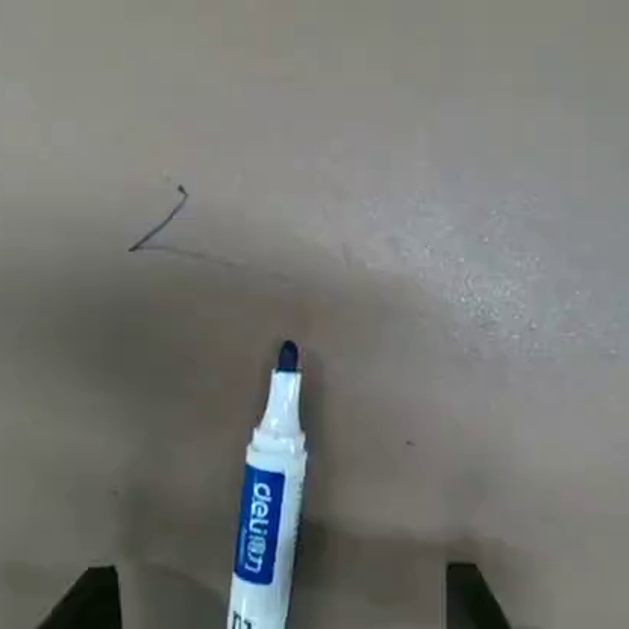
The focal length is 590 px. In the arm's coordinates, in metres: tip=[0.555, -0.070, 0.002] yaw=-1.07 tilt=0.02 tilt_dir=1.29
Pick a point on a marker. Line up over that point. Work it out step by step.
Marker: at (261, 517)
Where the gripper would land: (288, 571)
Offset right in the image ≈ -0.005 m
Offset up in the image ≈ 0.021 m
Image right, in the arm's axes = (cos(yaw), sin(yaw)) = (cos(-1.07), sin(-1.07)) = (0.480, -0.877)
Image up, in the arm's axes = (-sin(yaw), cos(yaw)) = (0.877, 0.480)
Move = offset right · image right + offset up · image up = -0.005 · (0.480, -0.877) + 0.021 · (0.877, 0.480) = (0.016, 0.014) m
Goal = tip + move = (0.555, -0.070) + (0.016, 0.014) = (0.571, -0.056) m
Distance to move = √(0.016² + 0.014²) = 0.021 m
Lined up before moving (within 0.02 m)? 0.021 ≥ 0.02, so no
